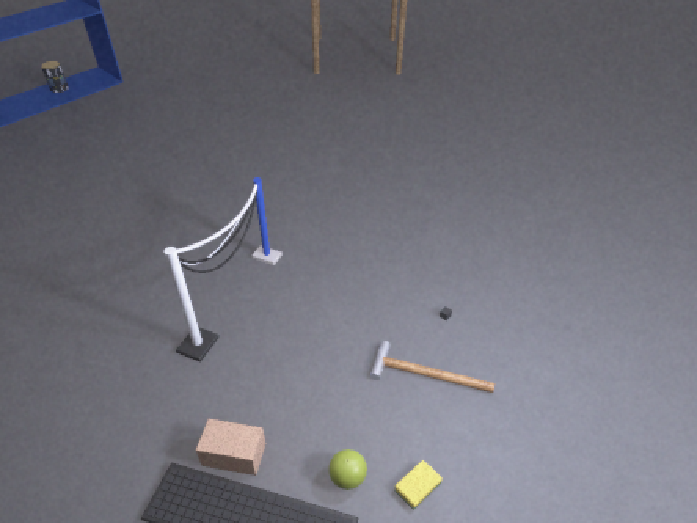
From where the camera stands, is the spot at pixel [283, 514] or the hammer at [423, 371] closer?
the spot at pixel [283, 514]
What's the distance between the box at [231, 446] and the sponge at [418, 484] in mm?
approx. 412 mm
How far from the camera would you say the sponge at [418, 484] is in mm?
approx. 1183 mm
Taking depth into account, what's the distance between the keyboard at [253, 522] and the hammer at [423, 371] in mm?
approx. 538 mm
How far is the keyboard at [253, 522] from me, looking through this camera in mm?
approx. 1129 mm
